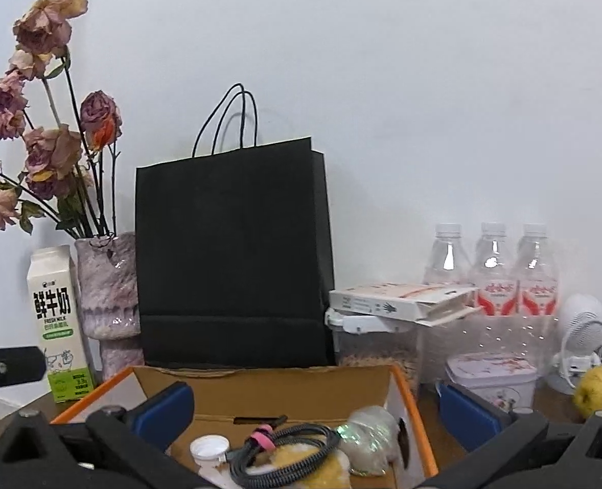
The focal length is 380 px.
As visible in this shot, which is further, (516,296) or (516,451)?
(516,296)

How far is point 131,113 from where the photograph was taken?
59.1cm

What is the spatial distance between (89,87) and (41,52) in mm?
340

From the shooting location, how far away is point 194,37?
558 mm

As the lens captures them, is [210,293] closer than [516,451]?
No

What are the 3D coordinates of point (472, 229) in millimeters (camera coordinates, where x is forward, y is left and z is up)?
(480, -231, 25)

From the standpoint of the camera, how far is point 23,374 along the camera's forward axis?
0.15 m

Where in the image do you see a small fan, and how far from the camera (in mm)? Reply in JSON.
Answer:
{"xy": [580, 336], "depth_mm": 381}

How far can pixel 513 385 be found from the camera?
0.35 metres

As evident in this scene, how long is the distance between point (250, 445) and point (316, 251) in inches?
8.34

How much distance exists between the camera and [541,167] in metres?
0.45

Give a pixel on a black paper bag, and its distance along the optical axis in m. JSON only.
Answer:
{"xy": [235, 260], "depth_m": 0.439}

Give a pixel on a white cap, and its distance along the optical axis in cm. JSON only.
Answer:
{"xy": [209, 449], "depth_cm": 32.8}

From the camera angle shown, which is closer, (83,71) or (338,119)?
(338,119)

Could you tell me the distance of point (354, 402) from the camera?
399 millimetres

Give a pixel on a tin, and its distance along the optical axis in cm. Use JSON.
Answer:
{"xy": [491, 377], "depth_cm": 35.3}

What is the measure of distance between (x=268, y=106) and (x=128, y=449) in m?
0.53

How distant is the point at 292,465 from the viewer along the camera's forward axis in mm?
220

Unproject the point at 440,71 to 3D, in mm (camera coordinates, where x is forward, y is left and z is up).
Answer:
(478, -192, 253)

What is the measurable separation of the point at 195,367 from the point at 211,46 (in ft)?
1.61

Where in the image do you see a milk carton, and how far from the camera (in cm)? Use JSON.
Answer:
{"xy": [59, 326], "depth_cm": 46.7}

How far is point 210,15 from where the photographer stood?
55.1 cm

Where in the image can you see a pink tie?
[263, 439]
